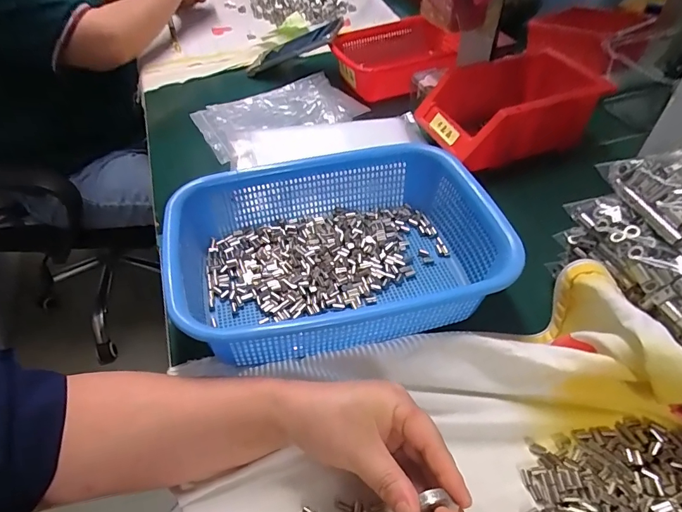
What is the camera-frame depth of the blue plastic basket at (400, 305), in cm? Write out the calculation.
Opposite edges: (164, 301), (521, 240)
Actual size across the line of sight ≈ 33.7 cm
Apparent size = sqrt((521 - 164)^2 + (301 - 240)^2) = 362 px
Focal length ≈ 430 px
Depth = focal length * actual size / apparent size = 430 * 33.7 / 362 = 40.0 cm
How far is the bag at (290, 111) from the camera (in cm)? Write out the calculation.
Opposite edges: (190, 116), (368, 108)
Actual size across the line of sight ≈ 26.5 cm
Apparent size = sqrt((368 - 190)^2 + (116 - 108)^2) = 178 px
Depth = focal length * actual size / apparent size = 430 * 26.5 / 178 = 64.0 cm
